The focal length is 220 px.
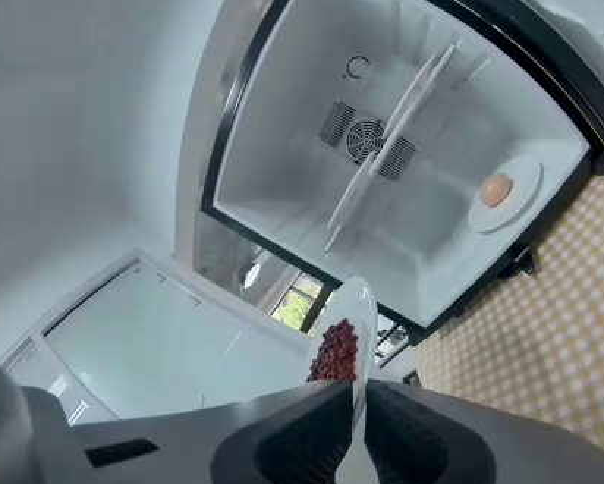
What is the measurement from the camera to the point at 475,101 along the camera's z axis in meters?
0.287

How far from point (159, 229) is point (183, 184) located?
483 millimetres

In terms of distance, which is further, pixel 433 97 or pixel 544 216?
pixel 433 97

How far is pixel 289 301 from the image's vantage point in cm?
425.7

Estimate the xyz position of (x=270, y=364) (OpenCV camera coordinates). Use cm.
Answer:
(-23.0, 77.2, 130.7)

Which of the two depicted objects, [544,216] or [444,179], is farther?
[444,179]

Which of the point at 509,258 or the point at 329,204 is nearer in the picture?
the point at 509,258

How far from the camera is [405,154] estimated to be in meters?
0.409

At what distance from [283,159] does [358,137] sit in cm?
15.8

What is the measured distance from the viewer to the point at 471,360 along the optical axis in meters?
0.236

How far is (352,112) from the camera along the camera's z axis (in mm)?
413

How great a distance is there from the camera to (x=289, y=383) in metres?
1.230

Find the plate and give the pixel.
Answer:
(361, 327)

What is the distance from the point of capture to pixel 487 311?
0.256 metres

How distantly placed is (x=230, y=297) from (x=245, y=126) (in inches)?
57.59

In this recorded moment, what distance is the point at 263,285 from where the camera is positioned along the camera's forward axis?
4.347 meters

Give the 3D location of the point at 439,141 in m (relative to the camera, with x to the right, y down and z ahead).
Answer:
(0.259, -0.211, 0.371)

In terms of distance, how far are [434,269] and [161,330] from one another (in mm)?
1536
